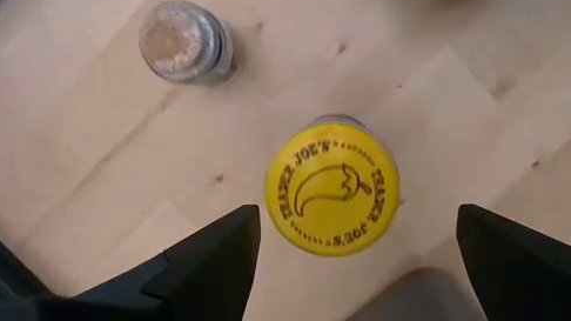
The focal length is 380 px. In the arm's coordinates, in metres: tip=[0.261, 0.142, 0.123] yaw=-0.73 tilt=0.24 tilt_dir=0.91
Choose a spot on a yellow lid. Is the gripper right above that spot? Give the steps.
Yellow lid: at (331, 181)
Where the gripper would land: (350, 207)
Offset right in the image ≈ -0.006 m
Offset up in the image ≈ 0.010 m
Image right, in the arm's axes = (cos(yaw), sin(yaw)) = (cos(-0.73), sin(-0.73)) = (0.745, -0.667)
Image up, in the arm's axes = (-sin(yaw), cos(yaw)) = (0.667, 0.745)
Move = offset right · image right + offset up · image up = -0.006 · (0.745, -0.667) + 0.010 · (0.667, 0.745) = (0.002, 0.011) m
Goal = tip + move = (0.261, 0.142) + (0.002, 0.011) = (0.263, 0.153) m
Length of the move = √(0.002² + 0.011²) = 0.011 m
Lined up (within 0.02 m)? 0.011 < 0.02, so yes
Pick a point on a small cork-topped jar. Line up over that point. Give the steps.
Small cork-topped jar: at (185, 37)
Where the gripper would land: (350, 207)
Offset right in the image ≈ -0.074 m
Offset up in the image ≈ 0.069 m
Image right, in the arm's axes = (cos(yaw), sin(yaw)) = (cos(-0.73), sin(-0.73)) = (0.745, -0.667)
Image up, in the arm's axes = (-sin(yaw), cos(yaw)) = (0.667, 0.745)
Move = offset right · image right + offset up · image up = -0.074 · (0.745, -0.667) + 0.069 · (0.667, 0.745) = (-0.009, 0.101) m
Goal = tip + move = (0.261, 0.142) + (-0.009, 0.101) = (0.252, 0.243) m
Length of the move = √((-0.009)² + 0.101²) = 0.101 m
Lined up before the move (within 0.02 m)? 0.101 ≥ 0.02, so no
